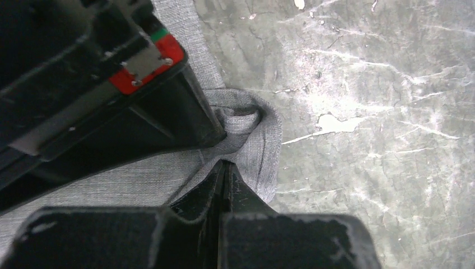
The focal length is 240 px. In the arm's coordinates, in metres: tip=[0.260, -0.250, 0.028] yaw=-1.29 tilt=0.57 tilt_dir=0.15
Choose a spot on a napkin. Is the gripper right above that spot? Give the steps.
Napkin: pixel (255, 143)
Spot straight below the gripper: (226, 155)
Offset right in the image ~ 0.018 m
Offset up in the image ~ 0.009 m
Image right, in the arm's axes = (cos(yaw), sin(yaw)) = (cos(-1.29), sin(-1.29)) = (0.277, -0.961)
Image up, in the arm's axes = (-sin(yaw), cos(yaw)) = (0.961, 0.277)
Move = offset right * image right + offset up * image up = 0.018 * (0.277, -0.961) + 0.009 * (0.961, 0.277) = (0.014, -0.015) m
Goal = tip + move = (0.260, -0.250) + (0.014, -0.015) = (0.274, -0.265) m
Distance to move = sqrt(0.014**2 + (-0.015)**2) = 0.021 m
Lined up (within 0.02 m)? 0.021 >= 0.02, so no
